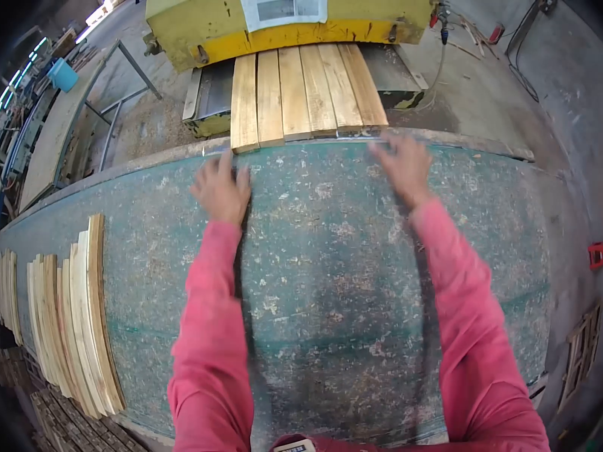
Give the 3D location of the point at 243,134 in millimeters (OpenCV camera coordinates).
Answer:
(-123, -193, 451)

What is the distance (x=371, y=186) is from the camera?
1.442 feet

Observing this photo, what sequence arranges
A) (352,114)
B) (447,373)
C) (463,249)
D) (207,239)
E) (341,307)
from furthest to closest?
1. (352,114)
2. (341,307)
3. (207,239)
4. (463,249)
5. (447,373)

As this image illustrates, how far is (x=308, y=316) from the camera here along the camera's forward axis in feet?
1.28

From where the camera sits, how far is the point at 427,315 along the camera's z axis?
37.7 centimetres

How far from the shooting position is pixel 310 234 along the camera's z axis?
0.42 metres

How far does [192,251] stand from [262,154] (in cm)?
24.2

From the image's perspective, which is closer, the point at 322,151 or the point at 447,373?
the point at 447,373

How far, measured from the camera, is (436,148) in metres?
0.45

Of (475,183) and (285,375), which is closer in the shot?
(285,375)

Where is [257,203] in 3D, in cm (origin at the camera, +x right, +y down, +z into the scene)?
(-8.5, -4.3, 43.9)

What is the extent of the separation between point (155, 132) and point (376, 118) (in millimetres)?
1670

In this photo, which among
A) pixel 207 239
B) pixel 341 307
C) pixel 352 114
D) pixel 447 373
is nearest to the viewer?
pixel 447 373

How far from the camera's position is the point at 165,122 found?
1.41 m

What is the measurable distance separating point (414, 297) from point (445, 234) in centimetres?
15.6

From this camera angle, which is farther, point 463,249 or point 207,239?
point 207,239

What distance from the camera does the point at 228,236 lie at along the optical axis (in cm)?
35.9

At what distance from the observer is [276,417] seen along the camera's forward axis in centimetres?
34.1

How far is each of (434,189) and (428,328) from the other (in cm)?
28.6

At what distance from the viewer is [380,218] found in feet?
1.40

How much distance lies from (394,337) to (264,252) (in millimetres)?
290

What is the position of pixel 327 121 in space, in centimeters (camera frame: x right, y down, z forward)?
(5.2, -22.1, 45.2)

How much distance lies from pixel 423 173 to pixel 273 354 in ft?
1.36
